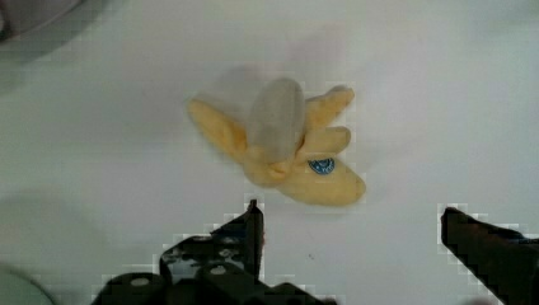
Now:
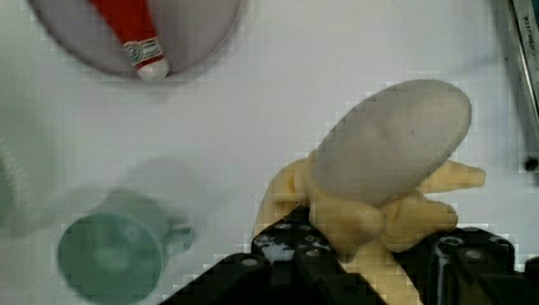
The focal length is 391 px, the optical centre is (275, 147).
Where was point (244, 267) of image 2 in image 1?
on the gripper
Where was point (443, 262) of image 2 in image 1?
on the gripper
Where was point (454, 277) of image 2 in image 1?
on the gripper
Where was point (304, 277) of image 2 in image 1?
on the gripper
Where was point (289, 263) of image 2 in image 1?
on the gripper
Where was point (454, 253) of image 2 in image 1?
on the gripper
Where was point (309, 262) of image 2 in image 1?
on the gripper
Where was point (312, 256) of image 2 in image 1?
on the gripper
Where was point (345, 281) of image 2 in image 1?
on the gripper
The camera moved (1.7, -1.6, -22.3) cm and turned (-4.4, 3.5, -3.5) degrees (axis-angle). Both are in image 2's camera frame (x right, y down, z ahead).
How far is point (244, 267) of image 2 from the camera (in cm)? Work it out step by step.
Same point in image 1: it moves with the camera, so can't triangulate
Estimated depth ≈ 10.2 cm
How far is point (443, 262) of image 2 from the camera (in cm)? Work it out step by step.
Same point in image 1: it moves with the camera, so can't triangulate
Estimated depth ≈ 12.3 cm
